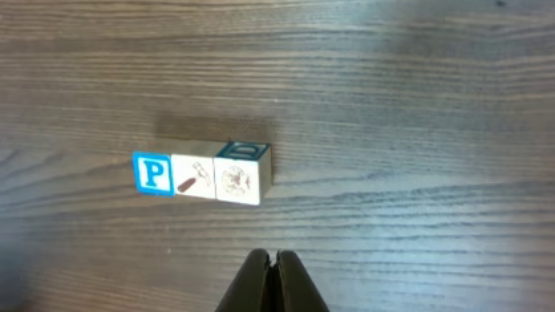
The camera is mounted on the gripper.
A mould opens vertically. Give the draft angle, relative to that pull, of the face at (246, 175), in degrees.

87

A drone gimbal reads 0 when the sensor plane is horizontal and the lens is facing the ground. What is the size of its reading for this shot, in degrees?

28

